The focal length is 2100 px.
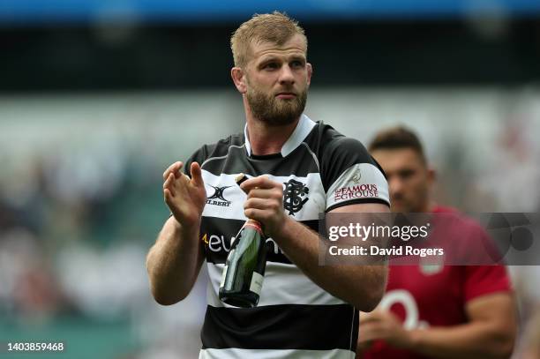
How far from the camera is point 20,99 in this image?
4719 cm

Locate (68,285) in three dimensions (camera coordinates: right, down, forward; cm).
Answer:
(-344, 180, 3581)

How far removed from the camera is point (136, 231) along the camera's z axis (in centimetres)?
3822

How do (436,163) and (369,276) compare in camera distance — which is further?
(436,163)

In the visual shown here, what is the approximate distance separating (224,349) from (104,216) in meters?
31.1

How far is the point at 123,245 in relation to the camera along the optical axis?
122ft

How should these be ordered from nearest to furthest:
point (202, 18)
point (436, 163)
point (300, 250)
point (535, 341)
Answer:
point (300, 250)
point (535, 341)
point (436, 163)
point (202, 18)

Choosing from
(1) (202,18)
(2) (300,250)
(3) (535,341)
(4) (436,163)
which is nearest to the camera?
(2) (300,250)

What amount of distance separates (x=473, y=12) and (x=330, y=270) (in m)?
35.4

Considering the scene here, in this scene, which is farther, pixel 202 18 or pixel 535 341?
pixel 202 18

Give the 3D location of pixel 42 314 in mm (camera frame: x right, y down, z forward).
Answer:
(-3707, 2202, 34281)

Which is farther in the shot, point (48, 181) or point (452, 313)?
point (48, 181)

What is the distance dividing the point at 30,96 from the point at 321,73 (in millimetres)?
6633

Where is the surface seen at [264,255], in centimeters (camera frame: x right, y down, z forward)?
(-2, 30, 828)

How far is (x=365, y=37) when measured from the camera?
46.9 meters

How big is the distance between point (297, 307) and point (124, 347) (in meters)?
24.2

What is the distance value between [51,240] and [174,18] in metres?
8.32

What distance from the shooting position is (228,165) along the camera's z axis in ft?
31.5

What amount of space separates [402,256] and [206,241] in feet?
7.01

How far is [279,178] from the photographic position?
911cm

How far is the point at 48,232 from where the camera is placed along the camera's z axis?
1491 inches

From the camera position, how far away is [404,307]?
12.2 m

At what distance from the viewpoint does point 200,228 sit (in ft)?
31.1
